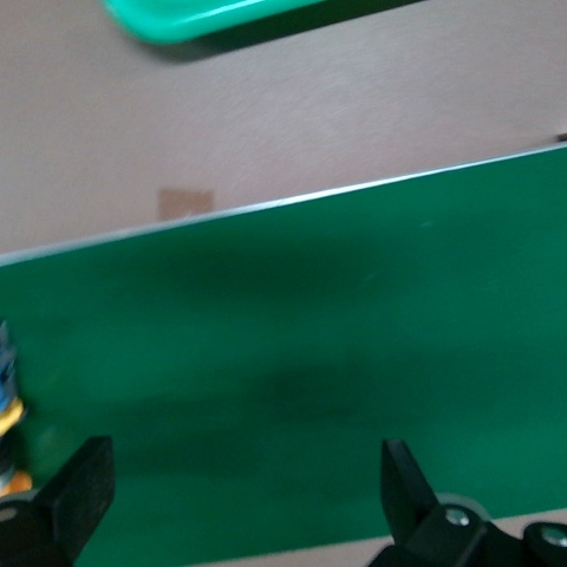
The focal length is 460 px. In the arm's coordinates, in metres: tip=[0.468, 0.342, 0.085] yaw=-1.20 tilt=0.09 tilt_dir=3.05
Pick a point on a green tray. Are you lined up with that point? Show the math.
Green tray: pixel (151, 20)
Where the gripper would land: (256, 424)
Error right in the picture ≈ -0.044 m
Error up in the picture ≈ 0.165 m
Picture right, in the arm's axes = (cos(yaw), sin(yaw)) = (cos(-1.20), sin(-1.20)) = (0.362, -0.932)
Picture up, in the arm's axes = (-sin(yaw), cos(yaw)) = (0.932, 0.362)
Move = error right × picture right + error up × picture up = -0.044 × (0.362, -0.932) + 0.165 × (0.932, 0.362) = (0.138, 0.101) m
New position = tip + move = (0.468, 0.342) + (0.138, 0.101) = (0.606, 0.443) m
Length of the move = √(0.138² + 0.101²) = 0.171 m
Lined up (within 0.02 m)? 0.171 ≥ 0.02, so no
